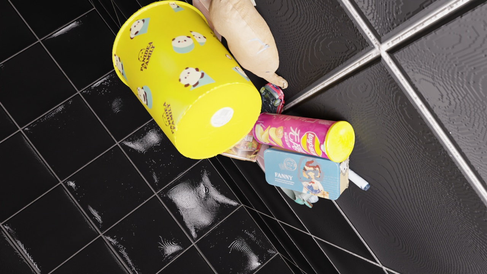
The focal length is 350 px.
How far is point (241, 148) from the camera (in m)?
0.924
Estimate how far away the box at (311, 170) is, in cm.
72.3
